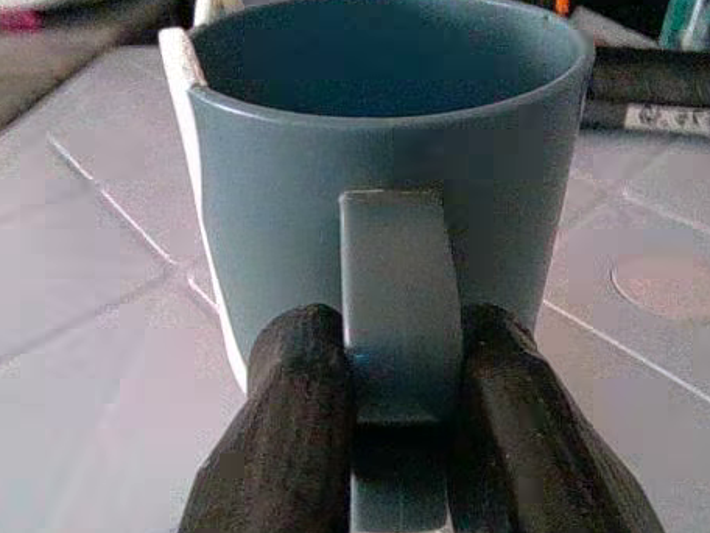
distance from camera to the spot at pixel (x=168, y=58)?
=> 12.1 cm.
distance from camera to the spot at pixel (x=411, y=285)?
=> 8.2 cm.
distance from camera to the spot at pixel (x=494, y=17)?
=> 16.0 cm.
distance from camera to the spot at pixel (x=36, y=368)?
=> 20.3 cm.
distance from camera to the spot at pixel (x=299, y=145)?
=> 9.7 cm.
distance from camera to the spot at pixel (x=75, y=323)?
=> 22.4 cm.
